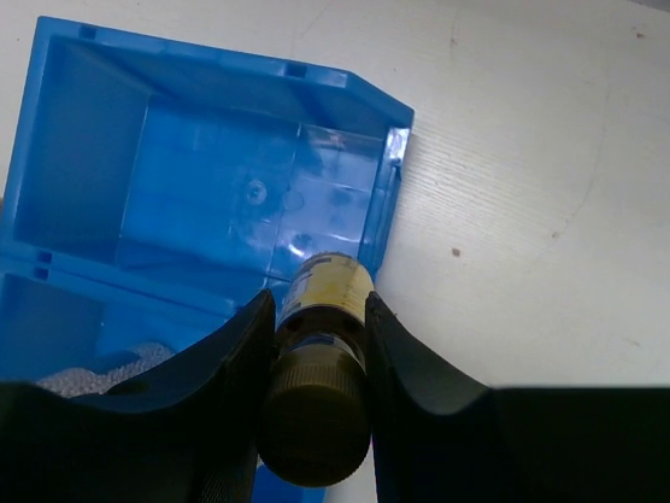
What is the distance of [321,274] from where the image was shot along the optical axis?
166 mm

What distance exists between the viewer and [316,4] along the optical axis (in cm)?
37.3

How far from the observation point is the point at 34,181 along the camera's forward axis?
302mm

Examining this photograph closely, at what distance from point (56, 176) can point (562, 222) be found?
35.9 cm

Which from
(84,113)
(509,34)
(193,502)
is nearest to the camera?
(193,502)

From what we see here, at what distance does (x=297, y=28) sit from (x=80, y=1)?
0.198 metres

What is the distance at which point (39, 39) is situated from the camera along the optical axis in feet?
0.945

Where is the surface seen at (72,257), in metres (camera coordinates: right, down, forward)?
(-0.161, 0.004, 0.290)

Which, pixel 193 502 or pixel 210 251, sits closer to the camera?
pixel 193 502

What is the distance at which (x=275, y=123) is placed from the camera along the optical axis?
1.237 feet

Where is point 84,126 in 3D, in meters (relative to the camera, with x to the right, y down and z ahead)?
(-0.176, -0.088, 0.331)

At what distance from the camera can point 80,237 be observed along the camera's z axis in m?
0.353

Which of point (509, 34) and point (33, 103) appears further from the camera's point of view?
point (509, 34)

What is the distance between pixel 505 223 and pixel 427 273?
0.069 metres

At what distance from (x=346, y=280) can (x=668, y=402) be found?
0.130 meters

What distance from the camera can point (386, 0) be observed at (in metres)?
0.364

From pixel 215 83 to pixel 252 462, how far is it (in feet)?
0.911

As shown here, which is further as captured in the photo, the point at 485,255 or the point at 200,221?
the point at 200,221

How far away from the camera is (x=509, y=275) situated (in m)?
0.354

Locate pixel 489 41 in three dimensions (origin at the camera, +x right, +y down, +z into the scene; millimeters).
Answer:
(117, -159, 352)

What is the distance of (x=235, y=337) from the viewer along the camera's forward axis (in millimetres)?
103

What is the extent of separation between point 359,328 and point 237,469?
0.057 m

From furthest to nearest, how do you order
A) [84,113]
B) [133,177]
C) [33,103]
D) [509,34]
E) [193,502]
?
[133,177] → [509,34] → [84,113] → [33,103] → [193,502]
